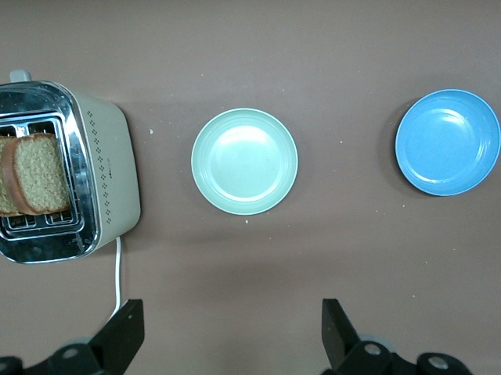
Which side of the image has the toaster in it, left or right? left
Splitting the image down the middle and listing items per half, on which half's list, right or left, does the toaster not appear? right
